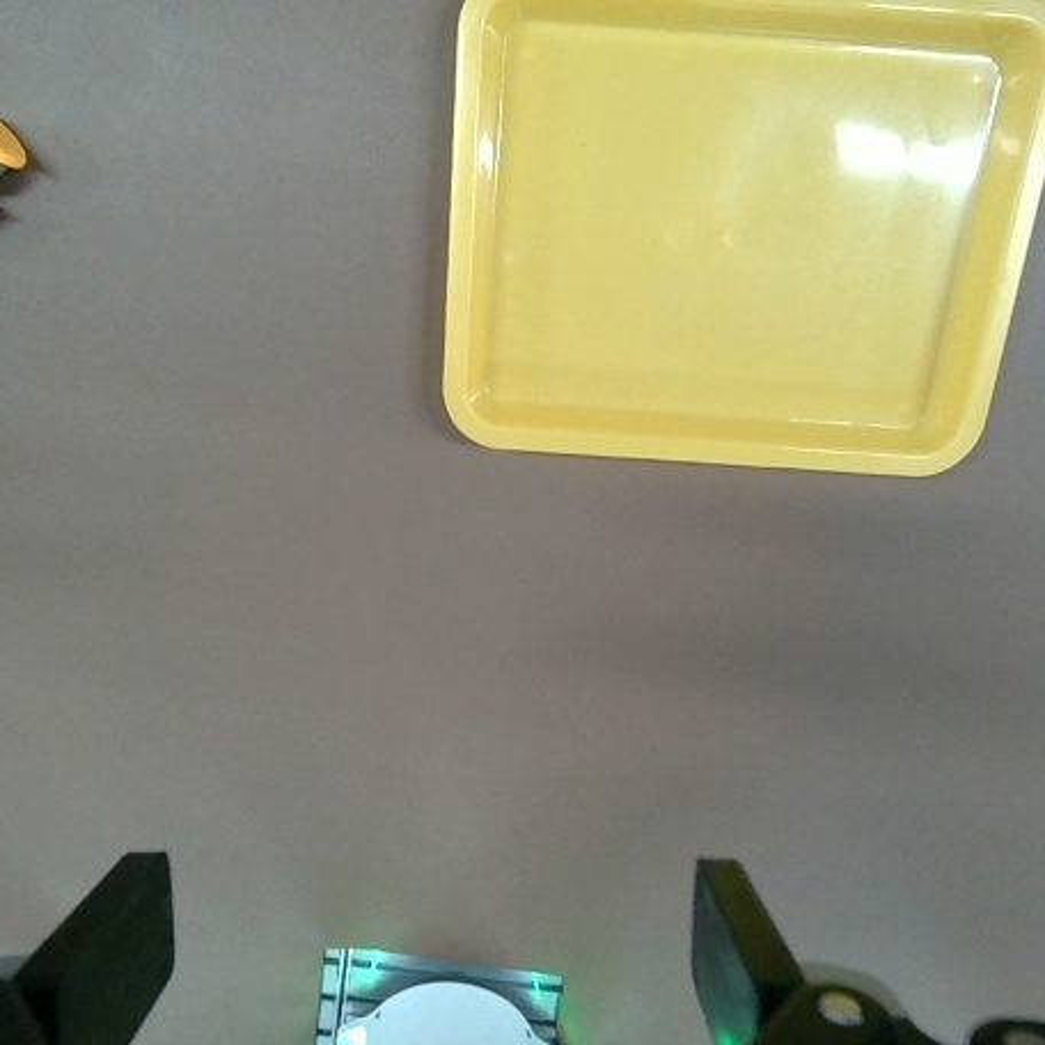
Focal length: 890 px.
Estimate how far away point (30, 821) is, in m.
0.682
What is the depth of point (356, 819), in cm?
67.5
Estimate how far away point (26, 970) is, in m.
0.115
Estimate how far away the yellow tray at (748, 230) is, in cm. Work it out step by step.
True size ≈ 33.7 cm
Opposite edges: (449, 214), (1030, 241)
Size in the image = sqrt((1030 - 449)^2 + (241 - 214)^2) = 582 px
Depth = focal length * true size / size in the image = 890 * 33.7 / 582 = 51.5 cm
